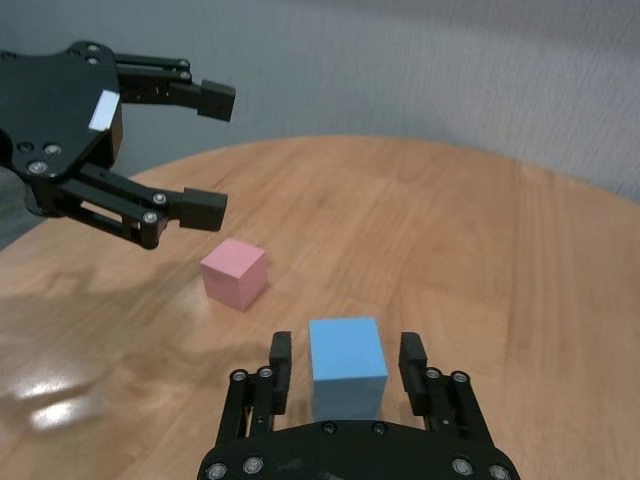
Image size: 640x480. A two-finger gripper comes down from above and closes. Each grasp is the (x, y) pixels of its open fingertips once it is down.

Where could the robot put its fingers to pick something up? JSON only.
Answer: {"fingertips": [[202, 311], [267, 257]]}

